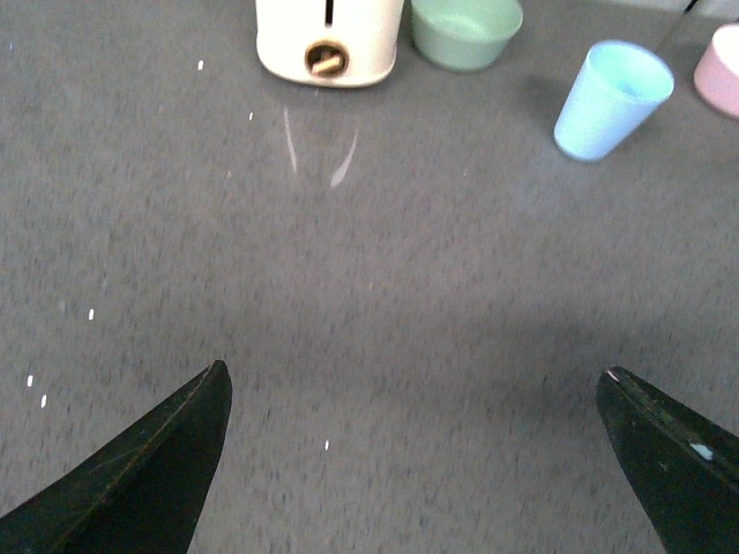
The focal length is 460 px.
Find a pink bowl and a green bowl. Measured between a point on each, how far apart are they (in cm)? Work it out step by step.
Pink bowl: at (717, 72), depth ~ 49.9 cm
Green bowl: at (470, 39), depth ~ 44.7 cm
Difference across the image ~ 28.2 cm
Depth difference = 49.9 - 44.7 = 5.2 cm
Total distance = sqrt(difference across the image**2 + depth difference**2) = sqrt(28.2**2 + 5.2**2) = 28.7 cm
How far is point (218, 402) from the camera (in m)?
0.094
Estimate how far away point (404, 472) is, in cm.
28.6
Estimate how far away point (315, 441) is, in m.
0.288
